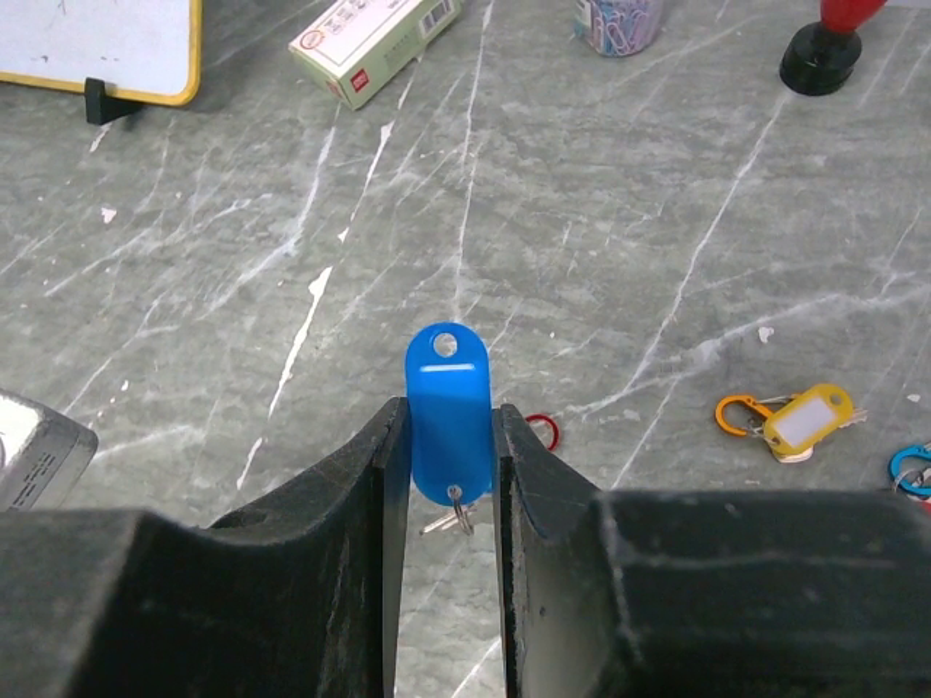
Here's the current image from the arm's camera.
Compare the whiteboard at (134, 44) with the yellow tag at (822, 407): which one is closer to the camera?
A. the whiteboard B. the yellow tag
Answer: B.
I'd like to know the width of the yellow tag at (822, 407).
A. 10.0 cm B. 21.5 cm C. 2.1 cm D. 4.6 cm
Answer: C.
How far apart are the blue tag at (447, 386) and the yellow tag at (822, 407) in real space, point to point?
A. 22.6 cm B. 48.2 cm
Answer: A.
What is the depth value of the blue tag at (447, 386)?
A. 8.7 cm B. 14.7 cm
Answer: B.
